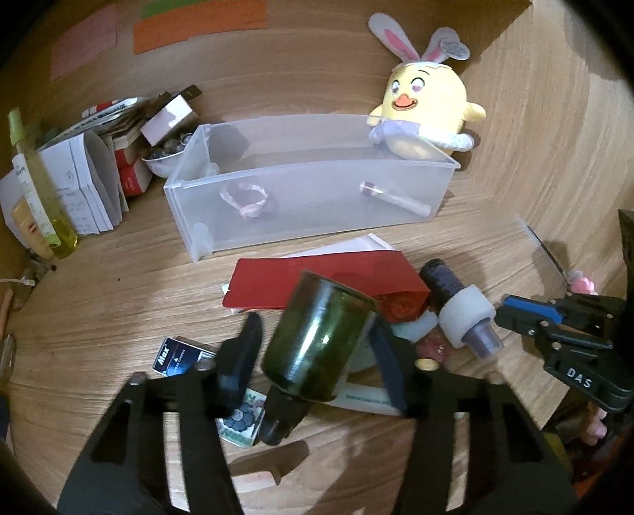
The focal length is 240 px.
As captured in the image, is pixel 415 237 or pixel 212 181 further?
pixel 415 237

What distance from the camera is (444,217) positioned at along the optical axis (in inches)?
10.19

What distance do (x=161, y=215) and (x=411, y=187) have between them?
27.6 cm

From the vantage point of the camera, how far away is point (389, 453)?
10.1 cm

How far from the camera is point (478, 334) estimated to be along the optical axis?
0.408 ft

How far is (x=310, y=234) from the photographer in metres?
0.221

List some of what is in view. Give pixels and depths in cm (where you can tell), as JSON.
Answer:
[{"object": "small tube", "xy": [394, 196], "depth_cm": 21.1}, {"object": "pink scrunchie", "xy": [248, 198], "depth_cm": 17.3}, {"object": "yellow-green bottle", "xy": [40, 186]}, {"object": "clear plastic bin", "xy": [309, 186]}, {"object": "dark green glass bottle", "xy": [319, 337]}, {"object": "yellow bunny plush", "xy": [424, 115], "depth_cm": 27.7}]

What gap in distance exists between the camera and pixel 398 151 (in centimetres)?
29.2

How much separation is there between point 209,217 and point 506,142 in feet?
1.352

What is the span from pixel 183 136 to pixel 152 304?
23.2cm

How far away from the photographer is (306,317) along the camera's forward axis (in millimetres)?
88

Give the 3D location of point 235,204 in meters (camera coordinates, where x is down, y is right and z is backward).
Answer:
(-0.039, -0.061, -0.174)

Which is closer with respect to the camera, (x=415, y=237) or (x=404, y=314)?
(x=404, y=314)

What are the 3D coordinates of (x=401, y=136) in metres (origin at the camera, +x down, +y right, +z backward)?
(-0.158, 0.113, -0.282)

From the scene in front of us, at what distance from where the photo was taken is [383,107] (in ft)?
1.126

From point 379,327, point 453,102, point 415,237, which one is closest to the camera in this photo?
point 379,327

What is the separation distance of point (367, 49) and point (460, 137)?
224 millimetres

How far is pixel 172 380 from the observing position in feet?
0.216
